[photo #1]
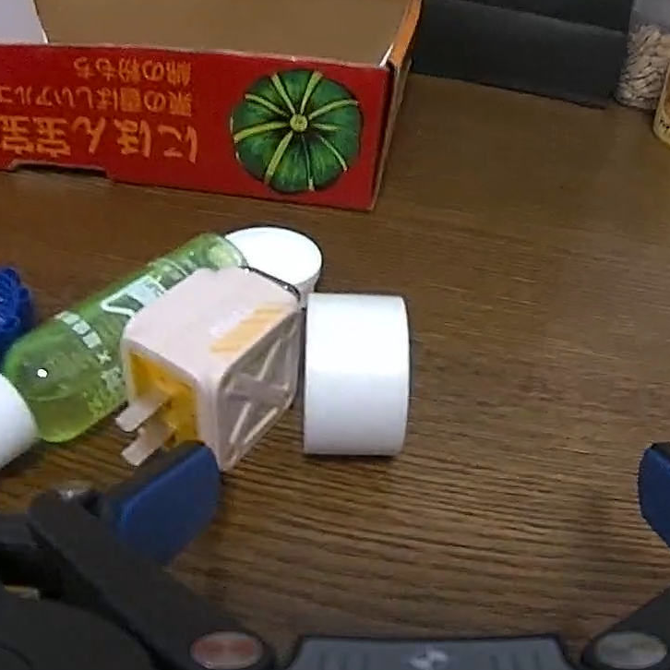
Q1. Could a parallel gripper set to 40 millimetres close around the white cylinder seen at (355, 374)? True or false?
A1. True.

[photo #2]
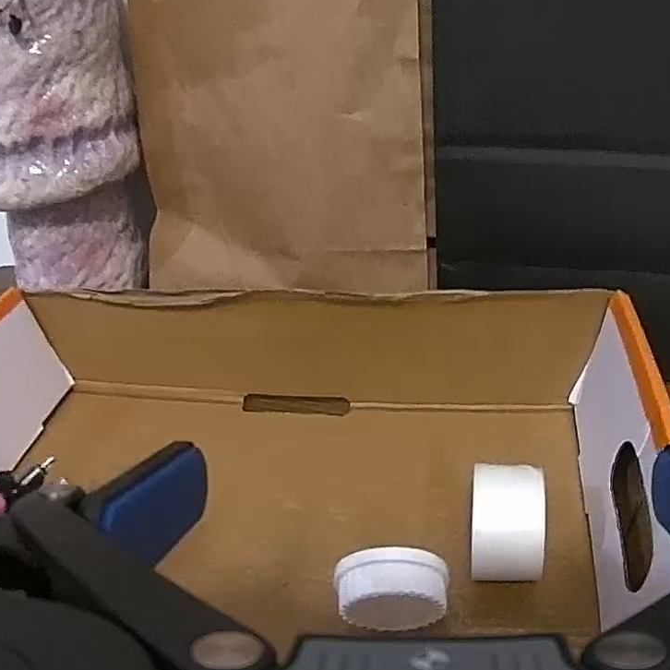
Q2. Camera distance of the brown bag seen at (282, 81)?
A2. 390 millimetres.

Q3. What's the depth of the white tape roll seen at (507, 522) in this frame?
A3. 243 millimetres.

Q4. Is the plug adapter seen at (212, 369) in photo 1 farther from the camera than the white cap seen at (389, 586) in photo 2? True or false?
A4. False.

